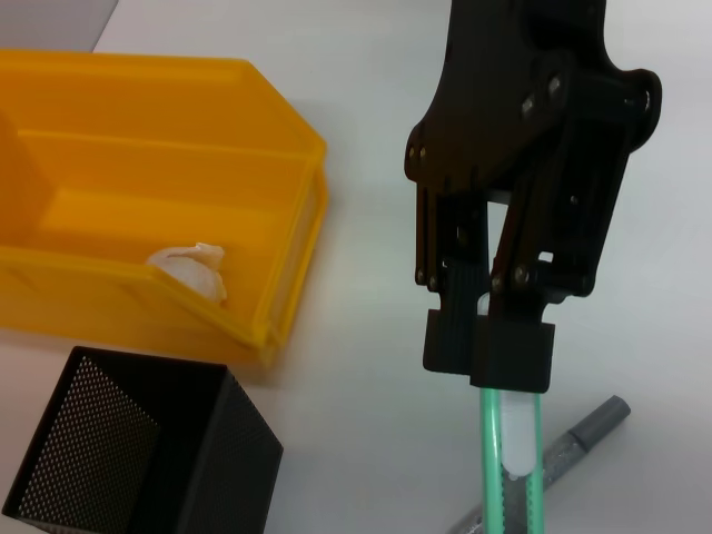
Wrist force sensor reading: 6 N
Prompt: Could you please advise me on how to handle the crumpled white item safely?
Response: Grip it gently, as it looks soft and light and could be squashed or torn.

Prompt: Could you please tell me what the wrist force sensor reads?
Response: It reads 6 N.

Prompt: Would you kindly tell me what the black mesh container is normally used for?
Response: It is normally used to hold pens, pencils and other small desk items.

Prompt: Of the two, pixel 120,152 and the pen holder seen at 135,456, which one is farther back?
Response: Pixel 120,152

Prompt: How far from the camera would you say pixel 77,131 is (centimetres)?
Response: 43.2 cm

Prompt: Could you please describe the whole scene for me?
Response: A black gripper is holding a slim green and white object above a pale surface, with a grey pen-like item lying nearby. To the left are a yellow-orange plastic bin with a crumpled white item inside and a black mesh container.

